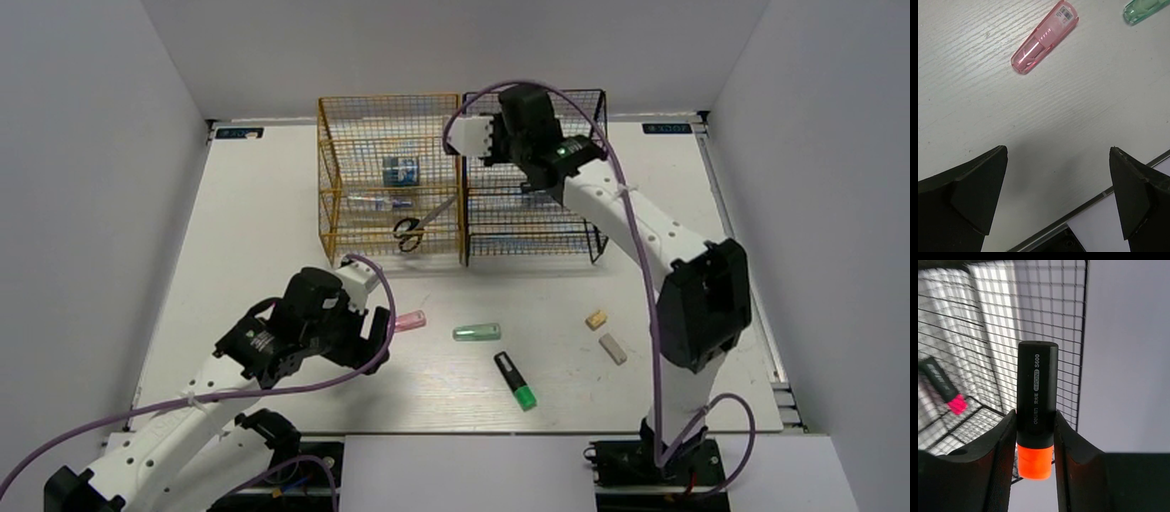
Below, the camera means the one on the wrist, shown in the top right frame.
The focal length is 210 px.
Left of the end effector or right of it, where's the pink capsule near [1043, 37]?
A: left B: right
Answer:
A
